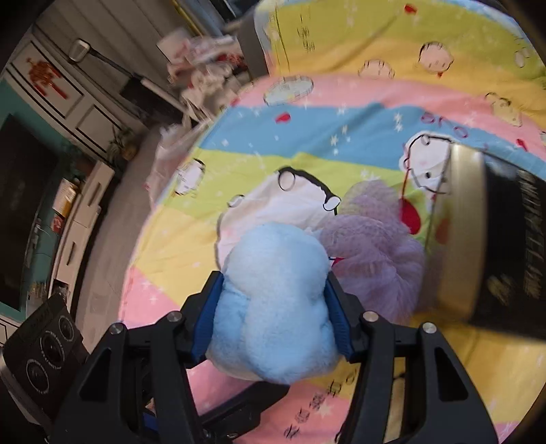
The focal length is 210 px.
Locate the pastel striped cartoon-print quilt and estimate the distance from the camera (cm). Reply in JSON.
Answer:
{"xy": [341, 137], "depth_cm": 25.0}

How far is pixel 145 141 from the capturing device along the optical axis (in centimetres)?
173.6

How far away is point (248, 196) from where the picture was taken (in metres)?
0.263

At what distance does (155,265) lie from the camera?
11.29 inches

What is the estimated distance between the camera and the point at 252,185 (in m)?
0.275

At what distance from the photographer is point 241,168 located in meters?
0.297

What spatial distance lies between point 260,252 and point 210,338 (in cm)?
4.9

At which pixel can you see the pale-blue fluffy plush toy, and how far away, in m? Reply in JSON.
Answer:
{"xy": [273, 301], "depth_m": 0.085}

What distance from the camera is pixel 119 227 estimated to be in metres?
1.309

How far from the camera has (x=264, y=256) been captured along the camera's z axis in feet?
0.330

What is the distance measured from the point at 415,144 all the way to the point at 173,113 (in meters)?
1.259

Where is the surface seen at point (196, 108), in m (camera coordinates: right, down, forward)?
(-0.232, -0.343, 0.526)

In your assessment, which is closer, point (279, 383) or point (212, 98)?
point (279, 383)

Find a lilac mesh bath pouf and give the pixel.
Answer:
[375, 246]

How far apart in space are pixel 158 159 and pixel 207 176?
232 millimetres

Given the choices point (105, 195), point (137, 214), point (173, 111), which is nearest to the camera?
point (173, 111)

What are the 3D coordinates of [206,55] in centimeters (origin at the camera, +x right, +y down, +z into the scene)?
(-18.4, -45.9, 41.1)

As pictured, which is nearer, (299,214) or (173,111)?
(299,214)

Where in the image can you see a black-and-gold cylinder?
(495, 239)

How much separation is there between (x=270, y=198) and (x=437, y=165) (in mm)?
212

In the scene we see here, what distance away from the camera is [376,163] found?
0.717 feet
